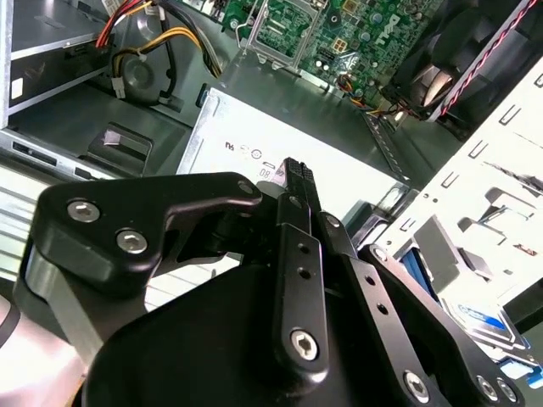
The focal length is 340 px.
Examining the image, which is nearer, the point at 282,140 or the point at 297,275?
the point at 297,275

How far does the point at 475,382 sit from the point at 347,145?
0.166 metres

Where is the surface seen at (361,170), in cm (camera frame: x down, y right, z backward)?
(-2.0, 5.7, -21.2)

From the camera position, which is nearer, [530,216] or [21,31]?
[21,31]

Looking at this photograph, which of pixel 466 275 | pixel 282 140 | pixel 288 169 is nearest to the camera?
pixel 288 169

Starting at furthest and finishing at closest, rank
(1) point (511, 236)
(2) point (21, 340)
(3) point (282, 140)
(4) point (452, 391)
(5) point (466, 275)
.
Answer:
1. (1) point (511, 236)
2. (2) point (21, 340)
3. (5) point (466, 275)
4. (3) point (282, 140)
5. (4) point (452, 391)

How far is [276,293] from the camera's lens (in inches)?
2.94

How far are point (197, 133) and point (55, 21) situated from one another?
15.9 cm

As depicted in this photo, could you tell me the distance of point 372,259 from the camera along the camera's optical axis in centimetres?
11.6

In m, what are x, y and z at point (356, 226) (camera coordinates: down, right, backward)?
(0.017, 0.058, -0.227)

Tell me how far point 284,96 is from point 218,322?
0.660 ft

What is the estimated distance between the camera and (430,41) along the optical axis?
0.783 ft

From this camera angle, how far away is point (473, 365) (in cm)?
8.2

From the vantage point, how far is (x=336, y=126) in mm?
245

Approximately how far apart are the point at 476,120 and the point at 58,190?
20.0 centimetres

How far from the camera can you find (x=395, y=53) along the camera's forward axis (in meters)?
0.301

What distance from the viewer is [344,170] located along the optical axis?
21.2 cm

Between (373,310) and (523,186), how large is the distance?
396 mm

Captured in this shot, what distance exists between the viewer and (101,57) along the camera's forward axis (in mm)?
298

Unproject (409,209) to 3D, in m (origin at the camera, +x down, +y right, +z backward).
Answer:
(0.005, 0.087, -0.209)

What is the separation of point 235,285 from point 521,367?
0.366 m

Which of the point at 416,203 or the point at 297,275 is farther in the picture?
the point at 416,203

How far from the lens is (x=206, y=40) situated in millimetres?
299
